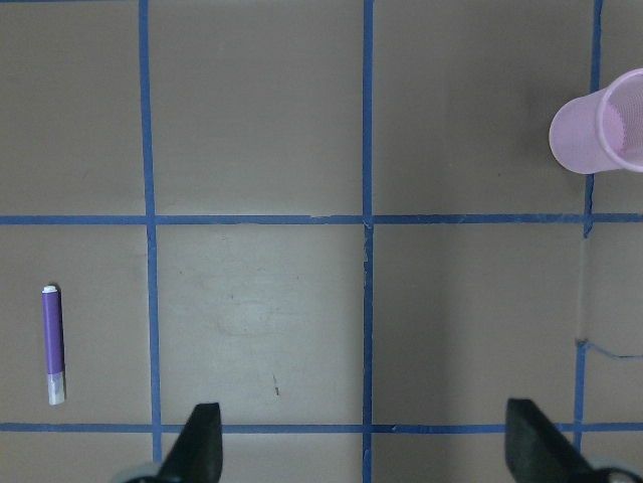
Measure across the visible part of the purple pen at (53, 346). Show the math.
Physical size: about 13.7 cm
Endpoints: (50, 285), (57, 403)
Size in the image = sqrt((57 - 50)^2 + (403 - 285)^2) = 118 px
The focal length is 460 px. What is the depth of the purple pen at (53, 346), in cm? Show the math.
Distance from the camera = focal length * physical size / size in the image = 460 * 13.7 / 118 = 53.4 cm
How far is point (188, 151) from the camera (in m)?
0.504
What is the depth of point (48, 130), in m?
0.504
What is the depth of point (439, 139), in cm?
50.0
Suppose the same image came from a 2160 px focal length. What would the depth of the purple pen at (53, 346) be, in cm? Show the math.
Distance from the camera = focal length * physical size / size in the image = 2160 * 13.7 / 118 = 250.8 cm
